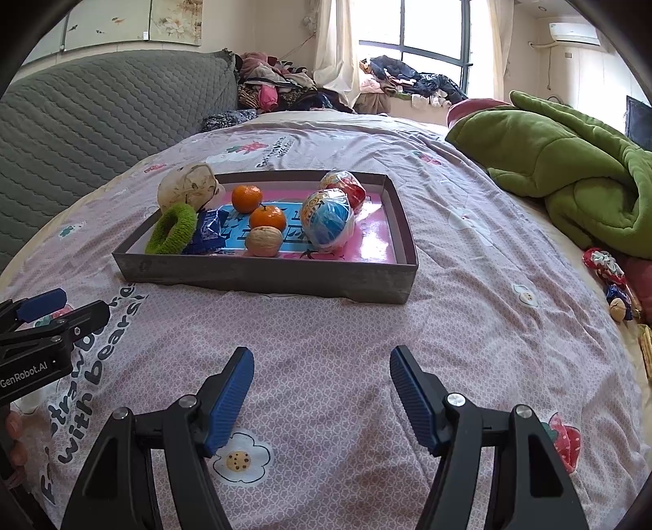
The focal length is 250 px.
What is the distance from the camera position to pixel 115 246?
10.12 inches

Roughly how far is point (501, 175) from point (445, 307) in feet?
1.661

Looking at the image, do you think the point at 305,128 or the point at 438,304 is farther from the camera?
the point at 305,128

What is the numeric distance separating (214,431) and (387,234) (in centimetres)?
24.2

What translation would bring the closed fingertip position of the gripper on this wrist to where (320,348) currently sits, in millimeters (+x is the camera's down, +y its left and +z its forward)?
(4, 3, 29)

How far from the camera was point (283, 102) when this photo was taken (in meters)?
1.491

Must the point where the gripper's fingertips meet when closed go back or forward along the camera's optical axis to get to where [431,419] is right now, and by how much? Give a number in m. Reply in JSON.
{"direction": "back", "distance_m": 0.064}

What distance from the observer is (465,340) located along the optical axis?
161mm

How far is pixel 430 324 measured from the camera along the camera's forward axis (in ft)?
0.572

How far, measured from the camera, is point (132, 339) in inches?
6.09

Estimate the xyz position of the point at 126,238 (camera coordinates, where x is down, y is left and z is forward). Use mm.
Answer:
(-54, 226, 219)

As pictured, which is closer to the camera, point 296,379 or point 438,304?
point 296,379

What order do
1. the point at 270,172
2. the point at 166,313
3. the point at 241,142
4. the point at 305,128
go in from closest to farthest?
the point at 166,313 → the point at 270,172 → the point at 241,142 → the point at 305,128

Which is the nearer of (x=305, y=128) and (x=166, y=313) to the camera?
(x=166, y=313)

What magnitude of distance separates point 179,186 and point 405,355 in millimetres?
283

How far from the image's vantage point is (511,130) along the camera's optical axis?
40.8 cm

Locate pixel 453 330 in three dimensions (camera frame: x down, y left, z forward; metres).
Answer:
(0.034, -0.098, 0.169)

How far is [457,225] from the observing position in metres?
0.284

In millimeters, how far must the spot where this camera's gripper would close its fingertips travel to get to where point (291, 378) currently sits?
30

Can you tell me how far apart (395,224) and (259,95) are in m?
1.812

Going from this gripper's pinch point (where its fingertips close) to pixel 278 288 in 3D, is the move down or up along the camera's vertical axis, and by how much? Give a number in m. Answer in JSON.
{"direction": "up", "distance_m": 0.034}

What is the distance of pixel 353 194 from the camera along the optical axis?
245 millimetres

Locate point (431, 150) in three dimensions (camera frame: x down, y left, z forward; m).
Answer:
(-0.383, -0.306, 0.587)

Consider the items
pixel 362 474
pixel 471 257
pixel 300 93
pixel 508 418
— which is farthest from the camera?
pixel 300 93

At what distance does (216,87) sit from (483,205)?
1599mm

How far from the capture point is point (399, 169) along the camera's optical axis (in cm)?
44.3

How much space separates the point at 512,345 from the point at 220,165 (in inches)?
22.79
